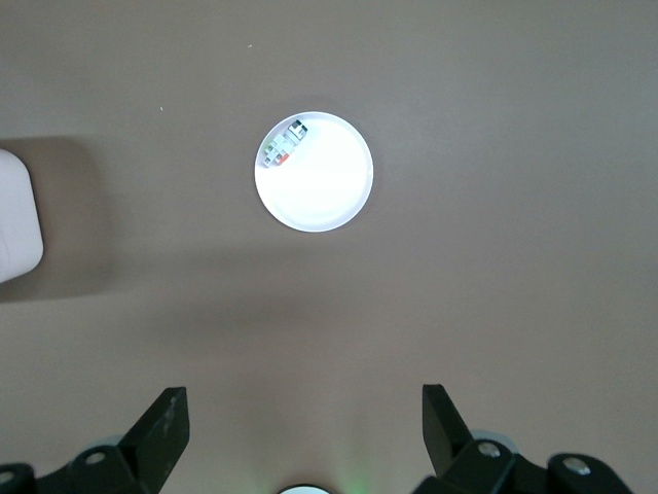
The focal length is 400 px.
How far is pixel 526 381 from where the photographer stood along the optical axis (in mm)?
702

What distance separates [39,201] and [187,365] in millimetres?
357

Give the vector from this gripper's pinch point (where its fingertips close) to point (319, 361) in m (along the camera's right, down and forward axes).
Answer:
(-0.010, 0.135, 0.522)

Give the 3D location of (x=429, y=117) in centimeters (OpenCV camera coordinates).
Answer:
(15.5, -20.7, 62.8)

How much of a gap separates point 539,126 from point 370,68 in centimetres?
28.6

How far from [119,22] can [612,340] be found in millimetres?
962

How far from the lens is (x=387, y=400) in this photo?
2.299ft

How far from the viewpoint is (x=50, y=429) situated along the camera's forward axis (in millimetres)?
692

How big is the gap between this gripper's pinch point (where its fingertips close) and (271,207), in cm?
49.0

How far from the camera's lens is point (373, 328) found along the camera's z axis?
680 mm

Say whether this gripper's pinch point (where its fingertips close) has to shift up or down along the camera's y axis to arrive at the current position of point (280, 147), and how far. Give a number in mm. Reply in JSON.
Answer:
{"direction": "up", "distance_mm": 211}

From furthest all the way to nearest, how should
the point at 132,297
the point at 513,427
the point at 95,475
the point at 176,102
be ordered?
the point at 513,427 > the point at 132,297 > the point at 176,102 > the point at 95,475

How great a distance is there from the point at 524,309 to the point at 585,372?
168 mm

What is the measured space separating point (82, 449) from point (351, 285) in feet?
1.835

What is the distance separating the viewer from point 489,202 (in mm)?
651

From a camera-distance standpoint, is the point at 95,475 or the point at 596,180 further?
the point at 596,180

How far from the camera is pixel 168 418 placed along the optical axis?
0.429 ft

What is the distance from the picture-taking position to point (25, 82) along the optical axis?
604 millimetres

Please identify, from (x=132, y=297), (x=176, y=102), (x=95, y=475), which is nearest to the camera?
(x=95, y=475)

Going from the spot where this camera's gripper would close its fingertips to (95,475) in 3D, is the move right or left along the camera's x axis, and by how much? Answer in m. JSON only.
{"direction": "left", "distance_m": 0.047}

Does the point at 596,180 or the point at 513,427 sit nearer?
the point at 596,180

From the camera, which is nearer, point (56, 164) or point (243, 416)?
point (56, 164)

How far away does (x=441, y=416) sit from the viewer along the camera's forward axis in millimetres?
124

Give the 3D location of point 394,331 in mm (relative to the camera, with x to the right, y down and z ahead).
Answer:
(108, 142, 681)

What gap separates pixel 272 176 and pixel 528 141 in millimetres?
415

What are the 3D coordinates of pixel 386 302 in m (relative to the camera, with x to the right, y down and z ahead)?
(0.092, 0.090, 0.673)

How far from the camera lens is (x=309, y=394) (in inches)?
27.37
